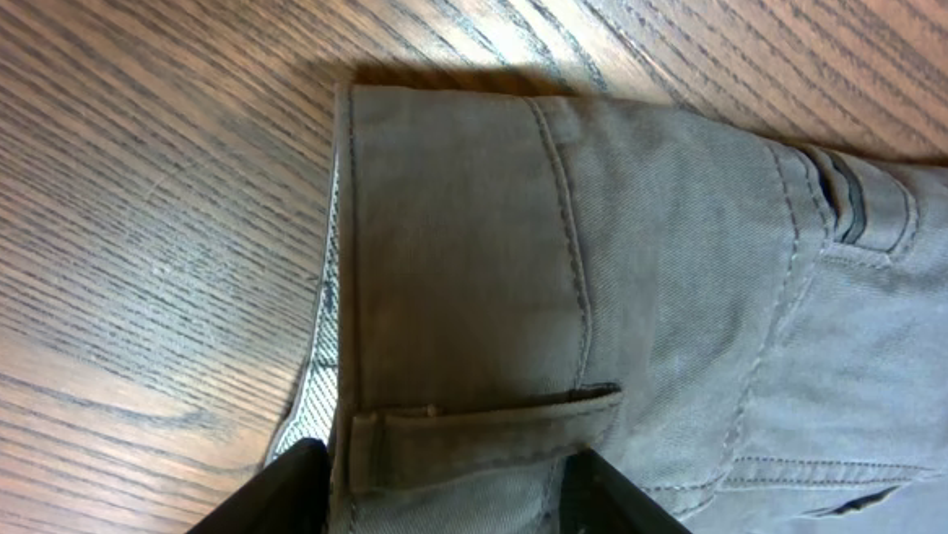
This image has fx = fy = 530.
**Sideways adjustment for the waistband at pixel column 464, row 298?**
right by 0.3 centimeters

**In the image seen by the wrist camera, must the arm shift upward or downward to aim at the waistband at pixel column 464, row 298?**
up

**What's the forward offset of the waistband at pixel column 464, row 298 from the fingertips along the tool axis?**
around 0.6 centimeters

